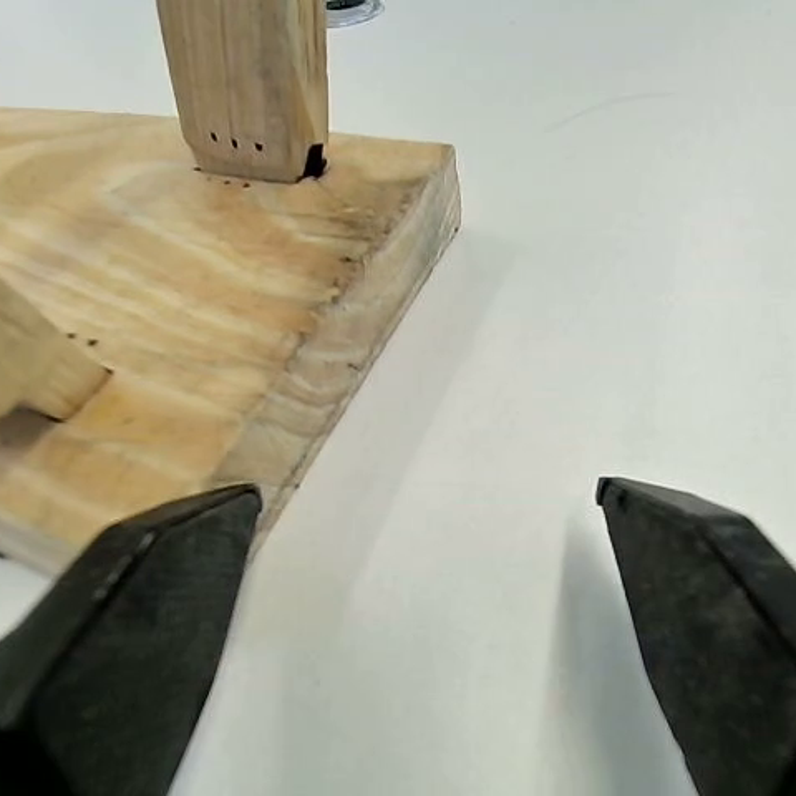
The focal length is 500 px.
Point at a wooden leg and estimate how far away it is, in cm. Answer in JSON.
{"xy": [247, 58], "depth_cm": 14.0}
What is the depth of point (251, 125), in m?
0.15
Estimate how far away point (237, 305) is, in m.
0.13
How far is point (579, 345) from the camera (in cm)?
14.7
